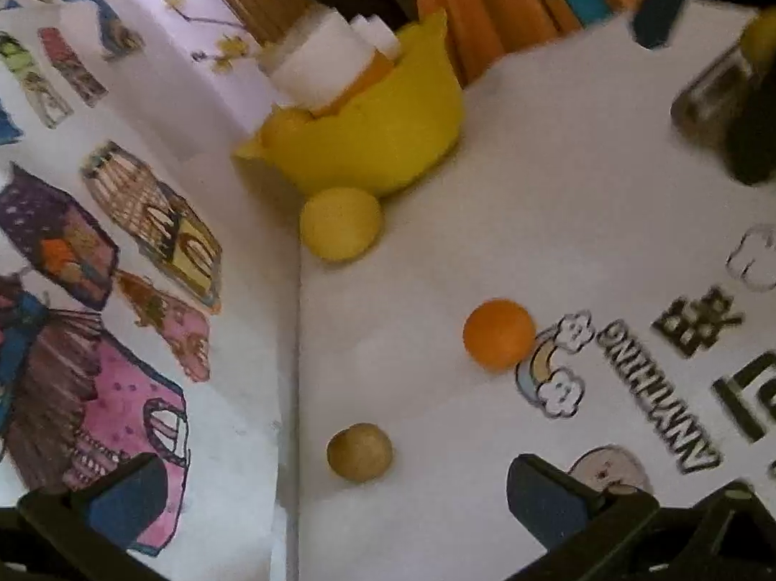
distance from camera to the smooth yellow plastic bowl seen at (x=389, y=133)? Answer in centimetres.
~38.0 centimetres
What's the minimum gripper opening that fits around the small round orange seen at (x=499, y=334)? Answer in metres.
~0.034 metres
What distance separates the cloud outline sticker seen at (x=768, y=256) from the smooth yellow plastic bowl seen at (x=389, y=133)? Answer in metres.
~0.277 metres
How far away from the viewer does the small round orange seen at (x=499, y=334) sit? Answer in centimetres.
~22.8 centimetres
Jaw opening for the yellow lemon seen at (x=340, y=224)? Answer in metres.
~0.063 metres
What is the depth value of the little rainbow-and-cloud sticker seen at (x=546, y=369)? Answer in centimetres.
~22.5 centimetres
